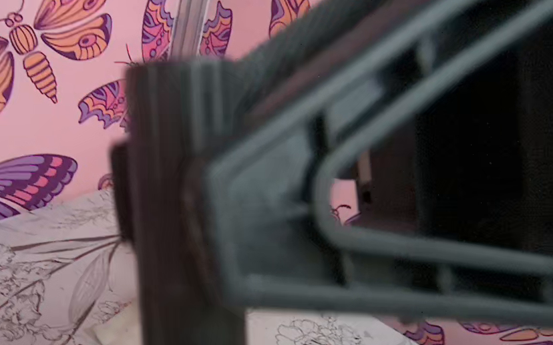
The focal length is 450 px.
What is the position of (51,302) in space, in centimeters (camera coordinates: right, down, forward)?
(-26.3, 14.1, 47.3)

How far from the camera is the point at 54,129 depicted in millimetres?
618

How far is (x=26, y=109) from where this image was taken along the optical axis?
1.861 ft

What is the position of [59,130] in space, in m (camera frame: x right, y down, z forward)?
(-0.322, -0.060, 0.626)

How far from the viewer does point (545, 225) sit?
0.267ft

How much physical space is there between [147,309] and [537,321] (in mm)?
52

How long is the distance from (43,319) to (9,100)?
275mm

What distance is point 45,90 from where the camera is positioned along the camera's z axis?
23.06 inches

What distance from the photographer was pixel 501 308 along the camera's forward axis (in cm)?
6.4

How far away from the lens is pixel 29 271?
50.3 cm

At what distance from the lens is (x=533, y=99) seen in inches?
3.14

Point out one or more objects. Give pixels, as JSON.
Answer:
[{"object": "black ribbed plastic cap", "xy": [185, 224]}]

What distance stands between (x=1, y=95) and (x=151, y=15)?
0.902 feet

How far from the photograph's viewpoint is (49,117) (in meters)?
0.60

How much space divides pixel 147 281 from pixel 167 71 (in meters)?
0.02
